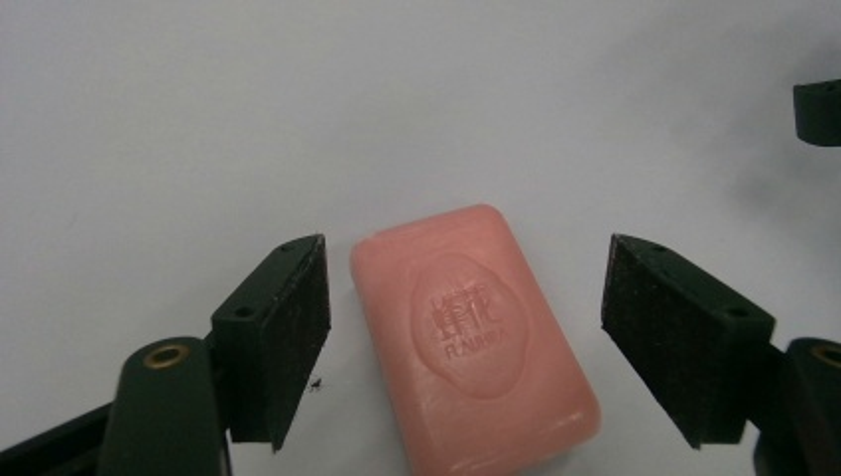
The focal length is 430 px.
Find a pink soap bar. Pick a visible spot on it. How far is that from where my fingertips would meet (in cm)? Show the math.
Where the fingertips would meet: pixel (457, 266), depth ≈ 11.4 cm
Pink soap bar: pixel (494, 403), depth ≈ 11.2 cm
Ahead = object depth - fingertip depth = 11.2 - 11.4 = -0.2 cm
Right of the fingertips ≈ 1.0 cm
Down from the fingertips ≈ 3.6 cm
Straight-line distance = √(ahead² + right² + down²) = √((-0.2)² + 1.0² + 3.6²) = 3.7 cm
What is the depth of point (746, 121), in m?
0.199
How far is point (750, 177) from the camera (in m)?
0.183
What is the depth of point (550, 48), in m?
0.221
